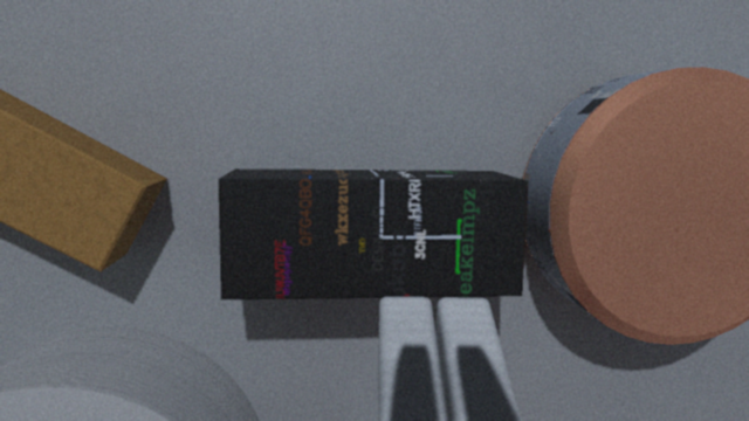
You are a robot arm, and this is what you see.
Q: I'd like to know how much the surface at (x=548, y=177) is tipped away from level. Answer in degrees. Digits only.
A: 90
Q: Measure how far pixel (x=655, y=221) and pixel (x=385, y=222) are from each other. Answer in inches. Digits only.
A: 3.2
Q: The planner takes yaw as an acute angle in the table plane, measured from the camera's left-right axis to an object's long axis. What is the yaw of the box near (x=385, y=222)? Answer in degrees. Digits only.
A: 1
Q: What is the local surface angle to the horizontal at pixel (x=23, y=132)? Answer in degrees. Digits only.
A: 1
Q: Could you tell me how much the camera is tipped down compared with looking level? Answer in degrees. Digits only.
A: 80
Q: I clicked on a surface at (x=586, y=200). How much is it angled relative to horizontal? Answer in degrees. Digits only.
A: 0
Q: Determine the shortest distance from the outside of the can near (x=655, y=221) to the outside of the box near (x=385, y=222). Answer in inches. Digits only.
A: 0.3
